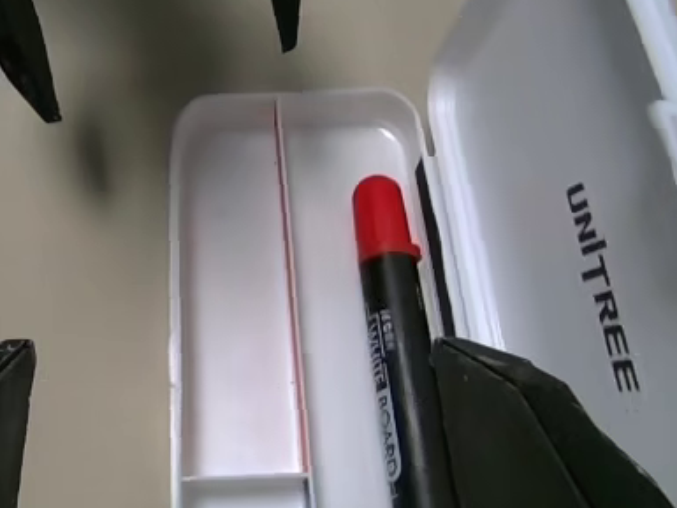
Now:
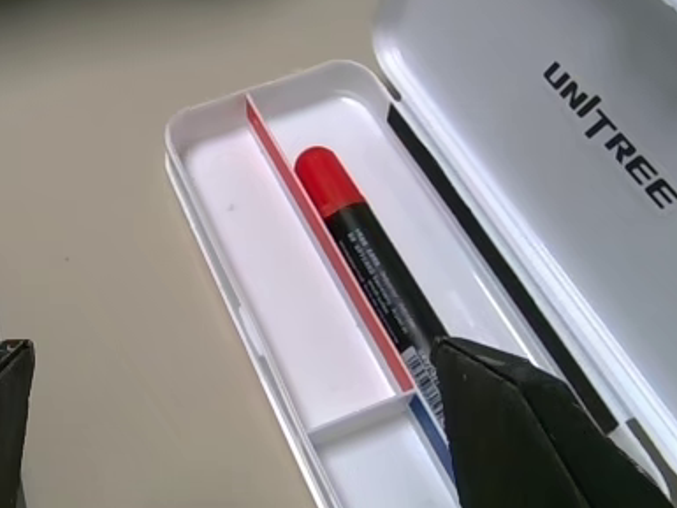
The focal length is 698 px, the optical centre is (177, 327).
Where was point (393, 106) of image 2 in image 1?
[422, 161]
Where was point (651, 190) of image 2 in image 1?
[617, 367]
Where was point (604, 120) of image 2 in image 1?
[601, 269]
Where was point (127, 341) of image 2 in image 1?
[64, 321]
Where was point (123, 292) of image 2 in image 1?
[81, 270]
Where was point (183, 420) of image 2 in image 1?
[86, 420]
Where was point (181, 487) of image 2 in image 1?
[58, 485]
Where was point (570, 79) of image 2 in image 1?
[587, 209]
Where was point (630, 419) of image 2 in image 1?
out of view
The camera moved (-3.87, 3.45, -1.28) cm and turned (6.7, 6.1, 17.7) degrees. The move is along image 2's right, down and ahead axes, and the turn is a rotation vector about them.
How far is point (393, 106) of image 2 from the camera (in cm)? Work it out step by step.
Same point in image 1: (422, 161)
Lens distortion: small
Corrected for the turn = (422, 161) rotated by (-6.7, -6.1, -17.7) degrees = (291, 196)
Shift in x = 291 - 393 = -102 px
Pixels from centre = 291 - 177 = 114 px
Depth = (focal length · move right - pixels from centre · move ahead) / shift = (698 · (-3.87) - 114 · (-1.28)) / (-102) = (-2701.26 - (-145.92)) / (-102) = -2555.34 / (-102) = 25.1 cm
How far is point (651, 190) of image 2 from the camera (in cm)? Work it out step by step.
Same point in image 1: (617, 367)
Lens distortion: too large to triangulate
Depth ≈ 17.4 cm
